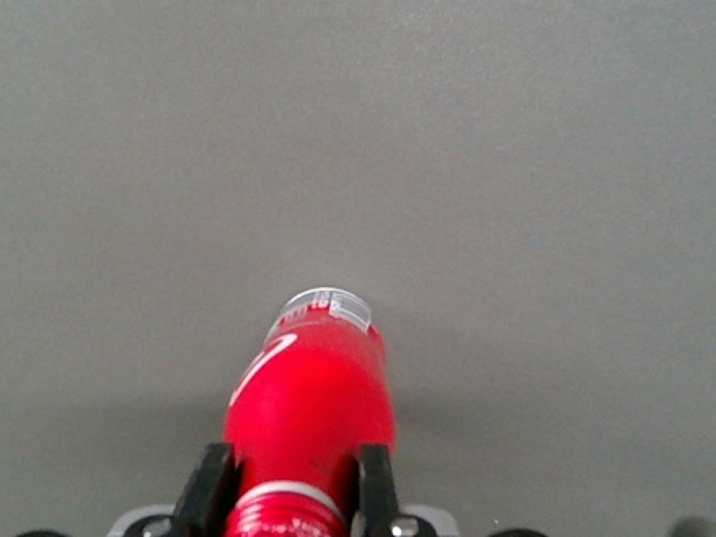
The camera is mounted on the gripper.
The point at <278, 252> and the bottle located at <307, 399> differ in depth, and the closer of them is the bottle located at <307, 399>.
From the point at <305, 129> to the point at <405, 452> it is 15.9cm.
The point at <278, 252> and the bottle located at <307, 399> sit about 14.4cm from each other.
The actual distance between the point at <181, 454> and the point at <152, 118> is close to 16.2cm.
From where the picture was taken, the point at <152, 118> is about 28.4cm away.
